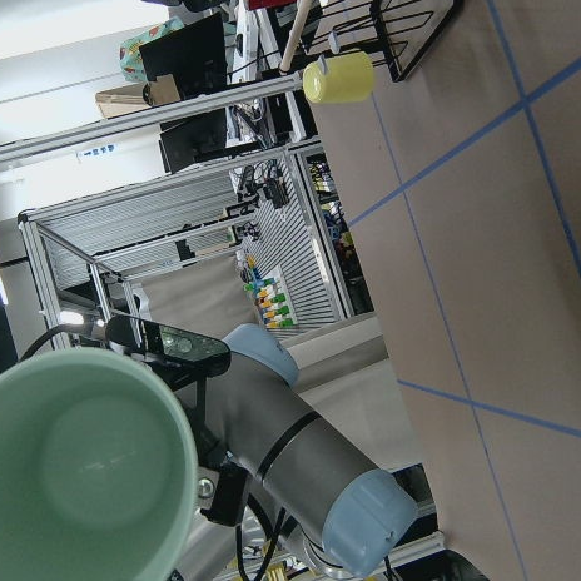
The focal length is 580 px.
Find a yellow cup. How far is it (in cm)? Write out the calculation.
Position in the image: (344, 80)
Endpoints: (303, 87), (373, 73)
Apparent size = √((373 − 303)² + (87 − 73)²) = 71 px
True size ≈ 10.3 cm
Depth = focal length × true size ÷ apparent size = 580 × 10.3 ÷ 71 = 84.1 cm
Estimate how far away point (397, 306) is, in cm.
126.2
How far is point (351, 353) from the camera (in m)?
1.928
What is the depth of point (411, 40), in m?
0.843
